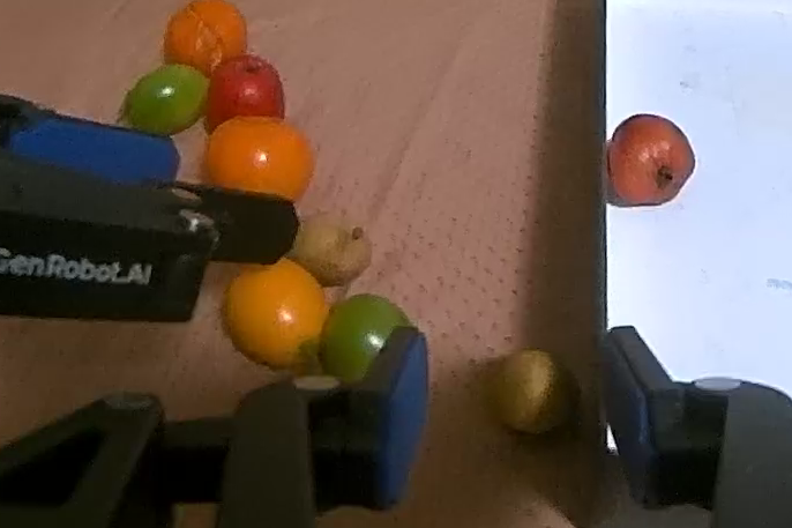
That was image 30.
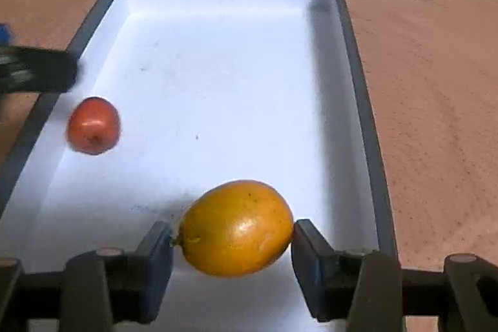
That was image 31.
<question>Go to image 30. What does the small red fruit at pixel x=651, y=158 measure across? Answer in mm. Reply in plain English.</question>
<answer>Probably around 31 millimeters.</answer>
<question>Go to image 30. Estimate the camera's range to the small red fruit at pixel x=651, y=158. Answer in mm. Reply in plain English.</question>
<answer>Roughly 287 millimeters.</answer>
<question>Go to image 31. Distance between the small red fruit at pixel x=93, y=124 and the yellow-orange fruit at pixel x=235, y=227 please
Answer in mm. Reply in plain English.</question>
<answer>About 148 millimeters apart.</answer>
